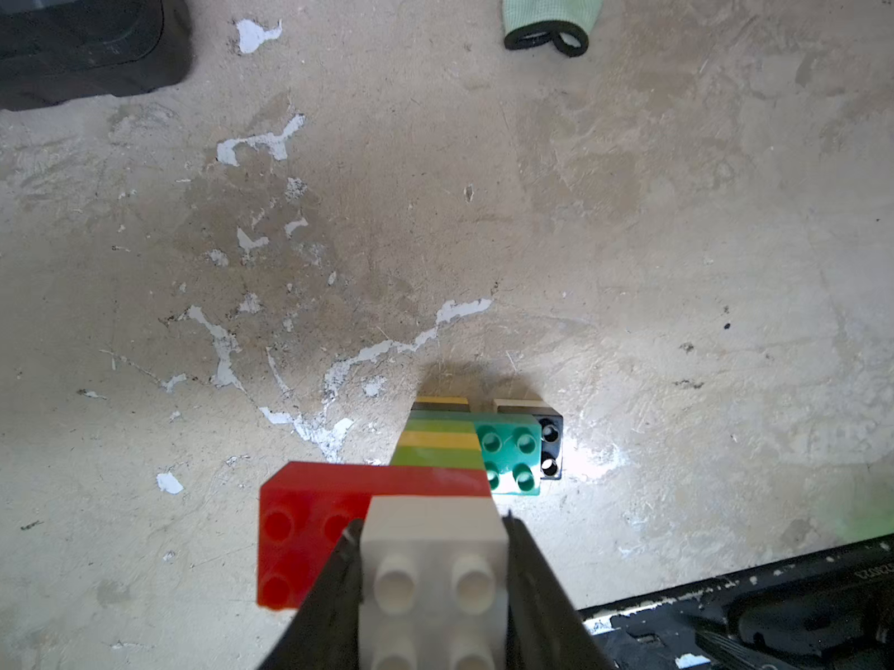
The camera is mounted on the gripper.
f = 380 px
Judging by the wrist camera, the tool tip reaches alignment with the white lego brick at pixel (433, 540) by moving up.
